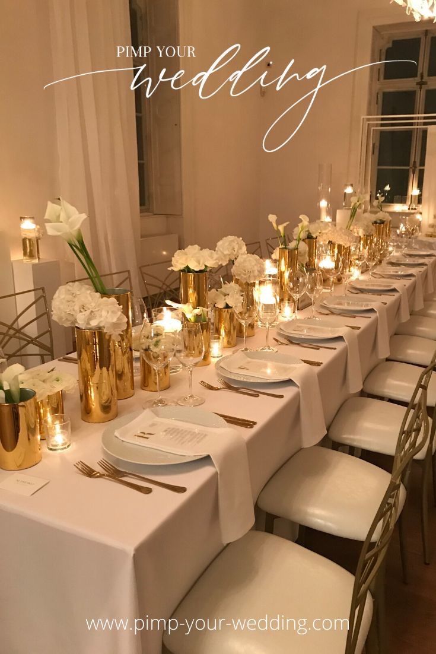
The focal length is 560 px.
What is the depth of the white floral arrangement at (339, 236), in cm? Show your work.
Opposite edges: (317, 235), (356, 241)
Physical size ≈ 23.0 cm
Size in pixels = √((356 − 317)² + (241 − 235)²) = 39 px
Depth = focal length × physical size / size in pixels = 560 × 23.0 / 39 = 330.3 cm
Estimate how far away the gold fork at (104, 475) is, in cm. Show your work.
Opposite edges: (74, 465), (149, 494)
Physical size ≈ 17.2 cm
Size in pixels = √((149 − 74)² + (494 − 465)²) = 80 px
Depth = focal length × physical size / size in pixels = 560 × 17.2 / 80 = 120.4 cm
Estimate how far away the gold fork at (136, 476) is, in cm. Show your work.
Opposite edges: (97, 463), (183, 493)
Physical size ≈ 19.5 cm
Size in pixels = √((183 − 97)² + (493 − 463)²) = 91 px
Depth = focal length × physical size / size in pixels = 560 × 19.5 / 91 = 120.0 cm
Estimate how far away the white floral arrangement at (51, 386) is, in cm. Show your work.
Opposite edges: (20, 387), (69, 374)
Physical size ≈ 13.0 cm
Size in pixels = √((69 − 20)² + (387 − 374)²) = 51 px
Depth = focal length × physical size / size in pixels = 560 × 13.0 / 51 = 142.7 cm
